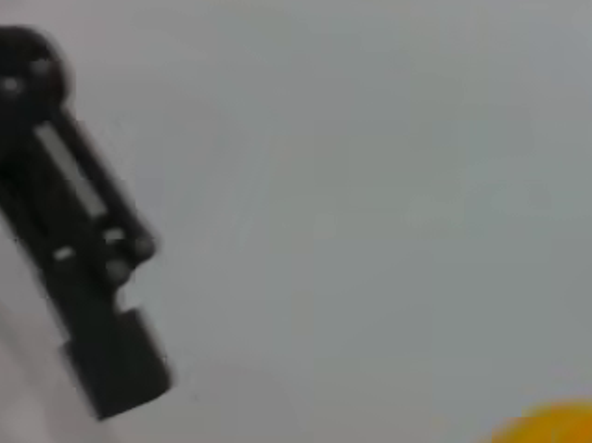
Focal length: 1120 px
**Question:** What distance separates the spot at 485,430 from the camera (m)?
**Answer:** 0.35

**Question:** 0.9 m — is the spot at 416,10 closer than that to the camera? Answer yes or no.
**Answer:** Yes.

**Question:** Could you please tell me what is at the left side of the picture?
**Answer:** It is a black mechanical gripper finger with a blocky tip.

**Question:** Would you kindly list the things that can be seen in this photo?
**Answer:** There is a black gripper finger, a plain grey surface, and part of a rounded yellow-orange object.

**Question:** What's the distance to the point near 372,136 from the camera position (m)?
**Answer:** 0.41

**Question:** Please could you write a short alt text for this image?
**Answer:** Blurry wrist-camera view over a plain grey surface

